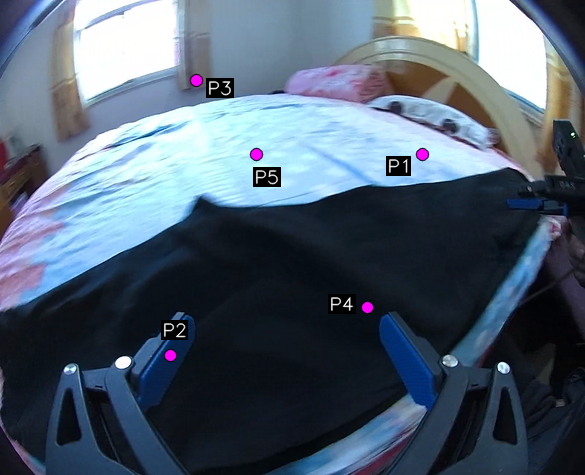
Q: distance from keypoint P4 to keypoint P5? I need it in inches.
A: 12.7 inches.
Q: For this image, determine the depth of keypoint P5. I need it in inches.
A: 14.6 inches.
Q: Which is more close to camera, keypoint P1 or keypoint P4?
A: Keypoint P4.
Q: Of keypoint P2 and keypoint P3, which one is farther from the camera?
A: Keypoint P3.
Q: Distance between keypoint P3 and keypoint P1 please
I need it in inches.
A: 77.6 inches.
